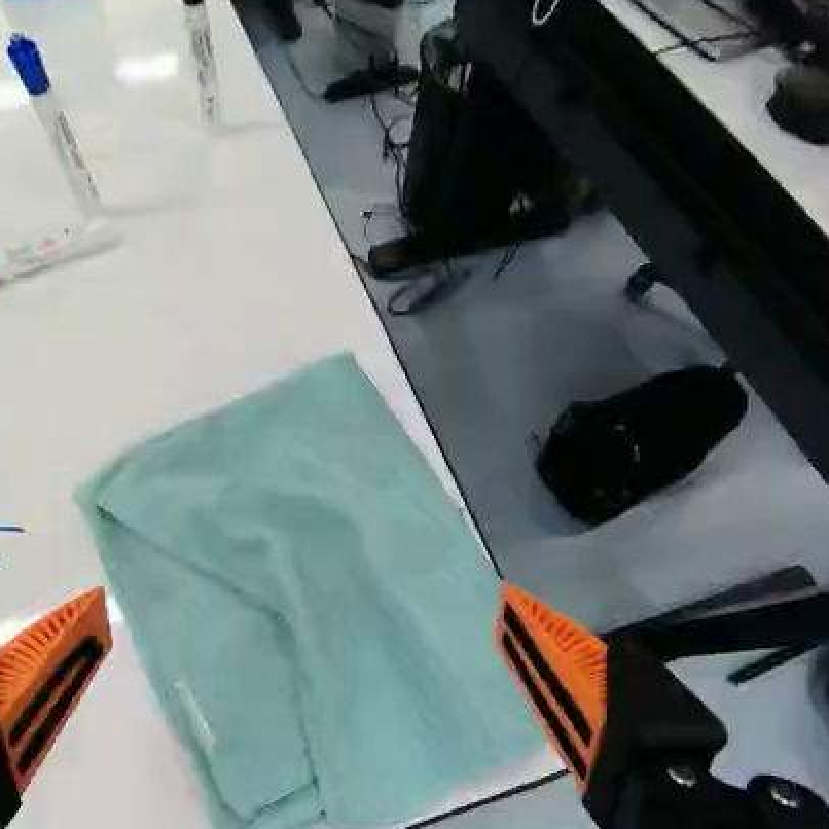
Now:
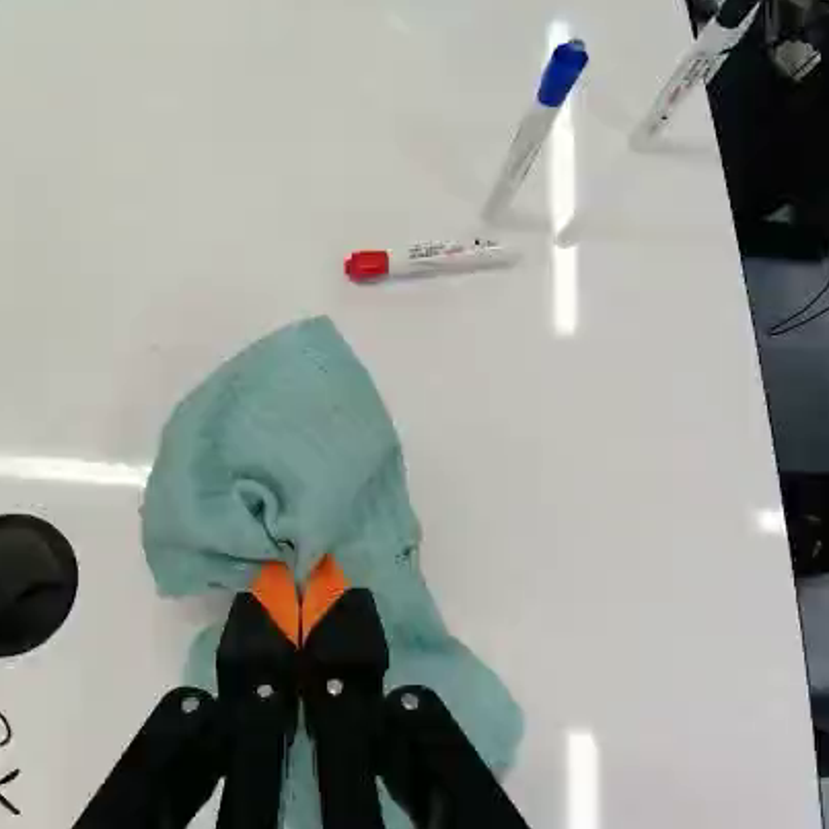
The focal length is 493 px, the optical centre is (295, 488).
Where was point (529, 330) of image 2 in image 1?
[139, 290]
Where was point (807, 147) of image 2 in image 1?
[501, 142]
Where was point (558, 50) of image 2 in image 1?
[8, 44]
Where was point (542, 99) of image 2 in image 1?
[31, 91]
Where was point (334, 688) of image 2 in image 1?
moved
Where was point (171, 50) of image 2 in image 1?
out of view
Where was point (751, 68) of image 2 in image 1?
[435, 95]
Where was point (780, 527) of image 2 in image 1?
[406, 385]
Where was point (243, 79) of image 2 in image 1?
out of view
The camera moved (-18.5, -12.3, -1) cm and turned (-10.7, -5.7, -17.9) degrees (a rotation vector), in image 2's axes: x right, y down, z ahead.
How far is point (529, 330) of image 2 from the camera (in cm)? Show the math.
Same point in image 1: (139, 290)
Lens distortion: small
With the camera's turn undone = (139, 290) rotated by (10.7, 5.7, 17.9) degrees = (266, 144)
Parallax in x = 266 - 529 = -263 px
Pixels from centre = 266 - 295 = -29 px
Depth = (focal length · move right - pixels from centre · move ahead) / parallax = (493 · (-18.5) - (-29) · (-1)) / (-263) = (-9120.5 - 29) / (-263) = -9149.5 / (-263) = 34.8 cm
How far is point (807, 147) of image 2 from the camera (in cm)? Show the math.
Same point in image 1: (501, 142)
Lens distortion: too large to triangulate
Estimated depth ≈ 97.2 cm
